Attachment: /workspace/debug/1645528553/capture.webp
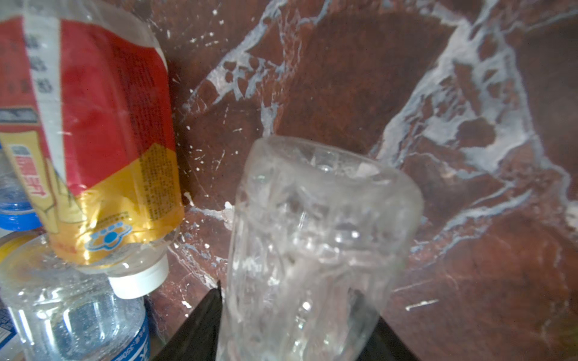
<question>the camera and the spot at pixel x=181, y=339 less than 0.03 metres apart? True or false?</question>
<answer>false</answer>
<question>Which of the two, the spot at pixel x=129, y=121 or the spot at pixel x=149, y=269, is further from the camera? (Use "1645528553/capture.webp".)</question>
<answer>the spot at pixel x=149, y=269</answer>
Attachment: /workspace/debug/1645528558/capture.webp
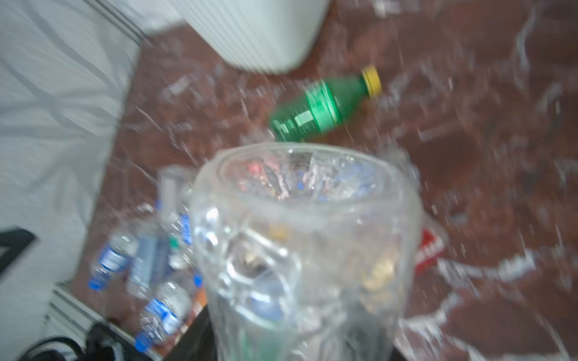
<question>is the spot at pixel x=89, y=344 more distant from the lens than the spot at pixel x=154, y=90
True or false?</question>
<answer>false</answer>
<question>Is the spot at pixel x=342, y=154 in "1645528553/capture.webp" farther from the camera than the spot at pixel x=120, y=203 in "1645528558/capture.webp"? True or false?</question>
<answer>false</answer>
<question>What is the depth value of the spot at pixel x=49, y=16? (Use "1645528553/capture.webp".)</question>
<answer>about 0.065 metres</answer>
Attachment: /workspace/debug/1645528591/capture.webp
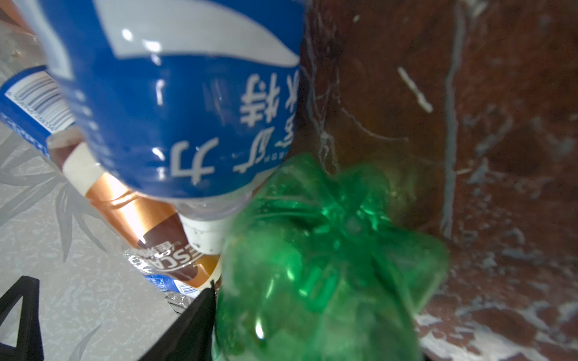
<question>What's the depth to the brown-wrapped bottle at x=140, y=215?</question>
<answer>about 0.095 metres</answer>
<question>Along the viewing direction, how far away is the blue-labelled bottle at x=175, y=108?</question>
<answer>about 0.038 metres</answer>
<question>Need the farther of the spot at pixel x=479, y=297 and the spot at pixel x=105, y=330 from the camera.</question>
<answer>the spot at pixel x=105, y=330</answer>
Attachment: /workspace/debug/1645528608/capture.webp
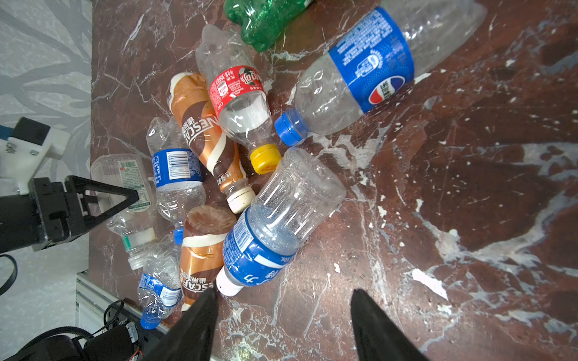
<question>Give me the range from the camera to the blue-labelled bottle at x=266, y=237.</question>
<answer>about 0.171 metres</answer>
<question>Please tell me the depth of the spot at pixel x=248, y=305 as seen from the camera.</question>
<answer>about 0.255 metres</answer>
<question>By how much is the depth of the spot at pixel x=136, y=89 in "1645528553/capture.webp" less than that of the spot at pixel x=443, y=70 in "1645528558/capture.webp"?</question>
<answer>0.185 metres</answer>
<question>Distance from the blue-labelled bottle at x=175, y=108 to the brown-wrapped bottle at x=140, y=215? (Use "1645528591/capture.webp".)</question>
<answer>about 0.078 metres</answer>
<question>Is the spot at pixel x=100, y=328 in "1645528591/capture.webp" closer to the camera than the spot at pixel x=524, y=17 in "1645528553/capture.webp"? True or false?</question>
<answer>false</answer>
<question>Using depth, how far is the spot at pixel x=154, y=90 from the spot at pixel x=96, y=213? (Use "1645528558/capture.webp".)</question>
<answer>about 0.341 metres</answer>
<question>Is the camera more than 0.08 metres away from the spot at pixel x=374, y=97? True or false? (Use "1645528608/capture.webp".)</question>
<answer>true</answer>
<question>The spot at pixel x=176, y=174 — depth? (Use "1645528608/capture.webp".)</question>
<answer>about 0.254 metres</answer>
